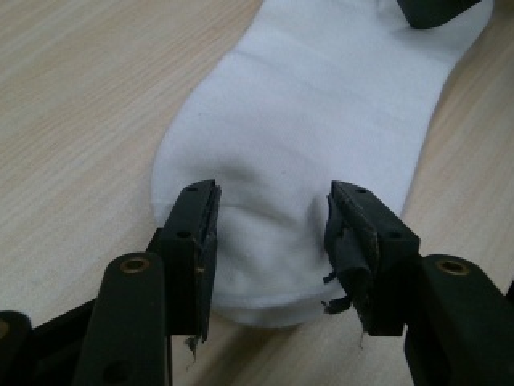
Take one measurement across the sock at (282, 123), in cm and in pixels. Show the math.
Actual size ≈ 8.0 cm
Endpoints: (198, 85), (410, 182)
Size in pixels = √((410 − 198)² + (182 − 85)²) = 233 px
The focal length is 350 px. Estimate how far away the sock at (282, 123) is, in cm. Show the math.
Distance from the camera = focal length × actual size / size in pixels = 350 × 8.0 / 233 = 12.0 cm
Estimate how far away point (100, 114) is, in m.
0.135
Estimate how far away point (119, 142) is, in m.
0.130
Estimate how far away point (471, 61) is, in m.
0.160
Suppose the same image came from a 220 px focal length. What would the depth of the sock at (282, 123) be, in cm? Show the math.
Distance from the camera = focal length × actual size / size in pixels = 220 × 8.0 / 233 = 7.6 cm
